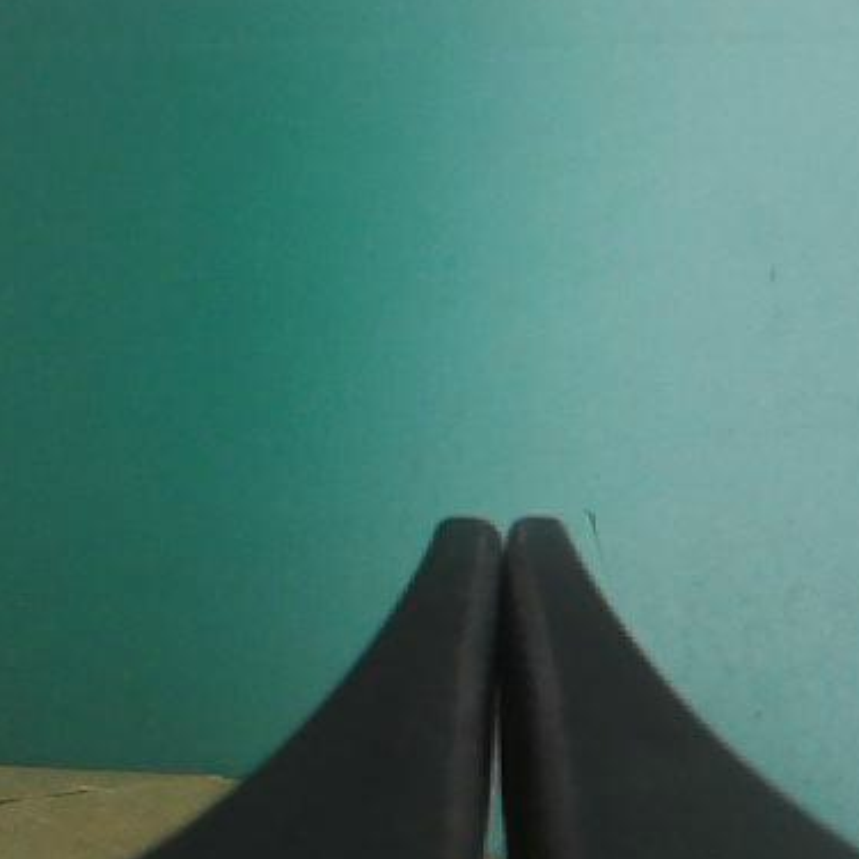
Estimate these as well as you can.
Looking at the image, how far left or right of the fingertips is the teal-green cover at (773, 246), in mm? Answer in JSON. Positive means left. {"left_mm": -83}
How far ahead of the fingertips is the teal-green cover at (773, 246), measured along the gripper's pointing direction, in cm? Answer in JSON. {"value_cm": 21.8}
